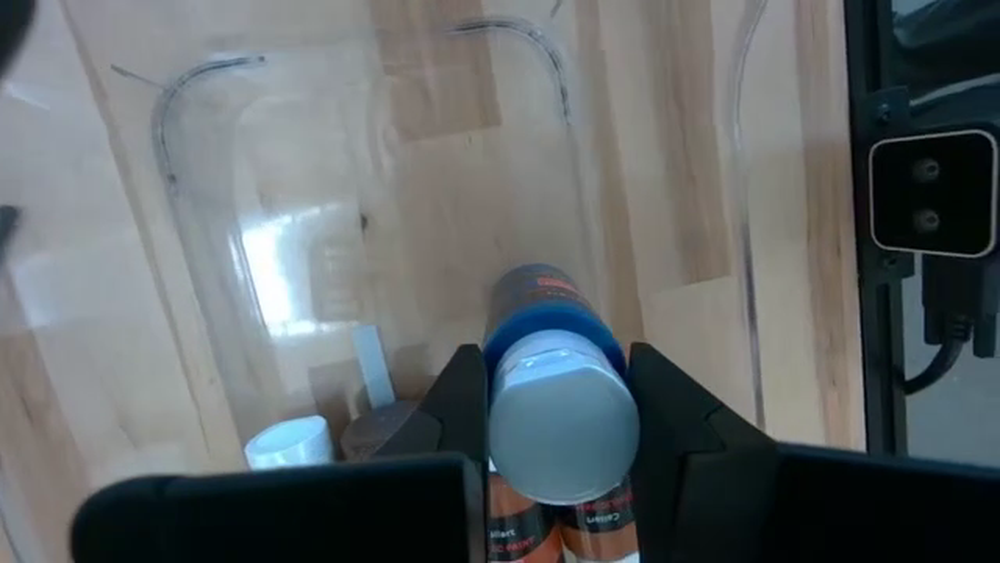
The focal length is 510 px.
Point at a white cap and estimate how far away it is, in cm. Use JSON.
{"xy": [292, 444], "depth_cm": 17.4}
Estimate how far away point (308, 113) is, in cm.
17.5
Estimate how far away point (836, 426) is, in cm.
22.8
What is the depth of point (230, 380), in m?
0.186
